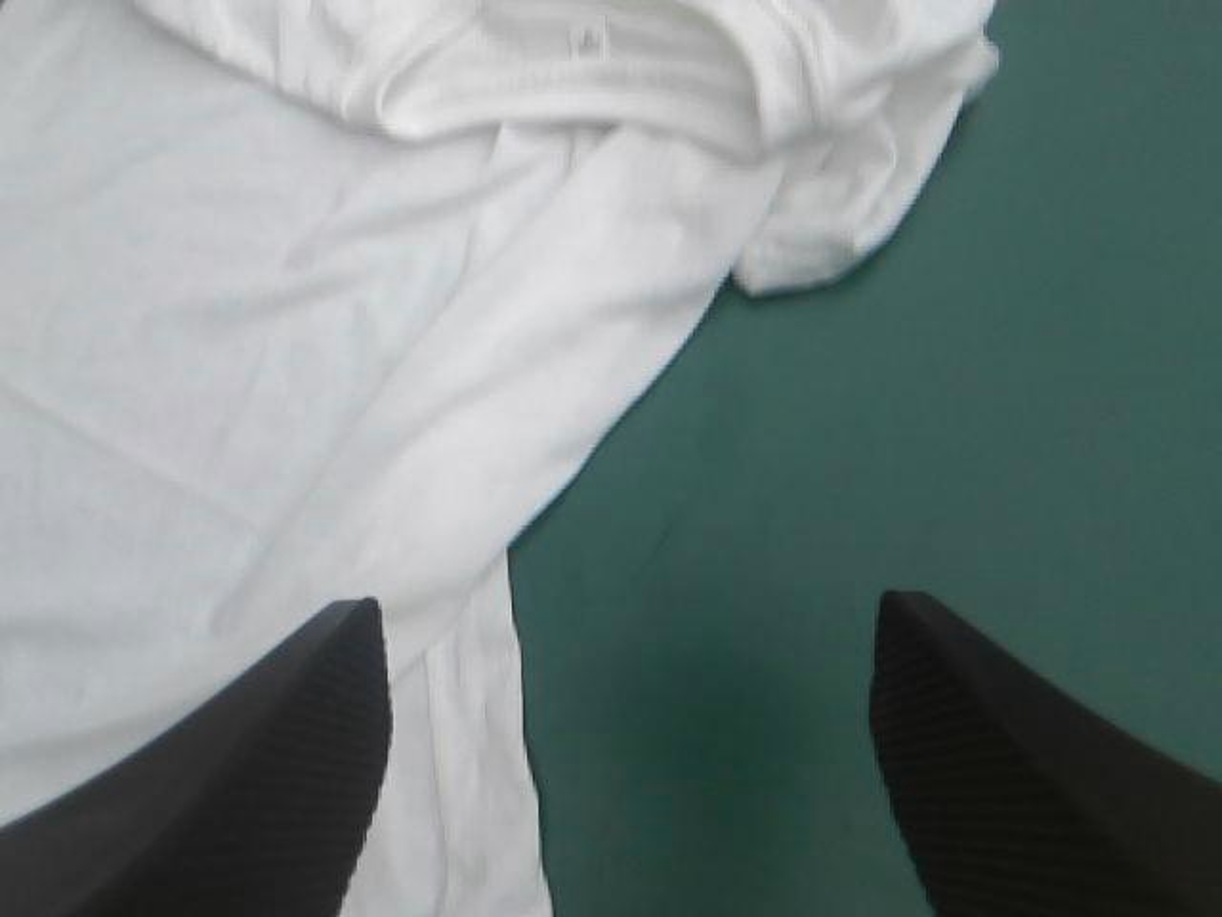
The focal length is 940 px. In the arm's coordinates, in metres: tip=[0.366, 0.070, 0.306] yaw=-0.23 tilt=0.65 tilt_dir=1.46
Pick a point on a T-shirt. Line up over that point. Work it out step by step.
T-shirt: at (287, 342)
Going straight down, the gripper lands at: (662, 681)
Offset right in the image ~ -0.154 m
Offset up in the image ~ 0.129 m
Image right, in the arm's axes = (cos(yaw), sin(yaw)) = (cos(-0.23), sin(-0.23)) = (0.974, -0.228)
Image up, in the arm's axes = (-sin(yaw), cos(yaw)) = (0.228, 0.974)
Move = offset right * image right + offset up * image up = -0.154 * (0.974, -0.228) + 0.129 * (0.228, 0.974) = (-0.121, 0.161) m
Target = tip + move = (0.366, 0.070) + (-0.121, 0.161) = (0.245, 0.231) m
Length of the move = sqrt((-0.121)**2 + 0.161**2) = 0.201 m
Lined up before moving (within 0.02 m)? 0.201 >= 0.02, so no
